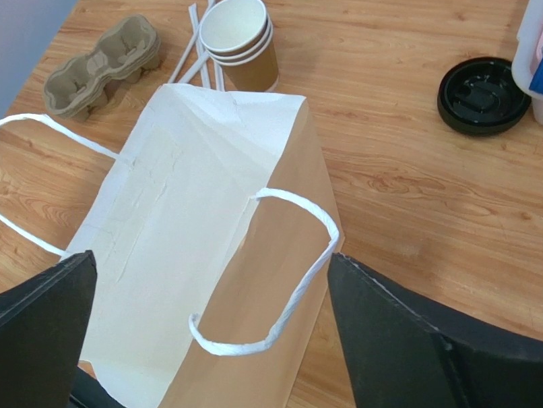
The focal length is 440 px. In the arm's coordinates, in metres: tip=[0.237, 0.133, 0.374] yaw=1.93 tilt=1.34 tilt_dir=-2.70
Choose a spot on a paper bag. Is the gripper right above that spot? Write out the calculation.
Paper bag: at (210, 235)
Going straight down, the gripper lands at: (332, 366)
Gap right in the image: about -0.094 m
Gap up in the image: about 0.120 m
Image right, in the arm's axes = (cos(yaw), sin(yaw)) = (cos(1.93), sin(1.93)) = (-0.352, 0.936)
Image up, in the arm's axes = (-sin(yaw), cos(yaw)) = (-0.936, -0.352)
Move = gap right * image right + gap up * image up = -0.094 * (-0.352, 0.936) + 0.120 * (-0.936, -0.352) = (-0.079, -0.130) m
New position = tip + move = (0.237, 0.133) + (-0.079, -0.130) = (0.158, 0.003) m
Length of the move = sqrt((-0.079)^2 + (-0.130)^2) = 0.152 m
Lined up (within 0.02 m)? 0.152 >= 0.02, so no
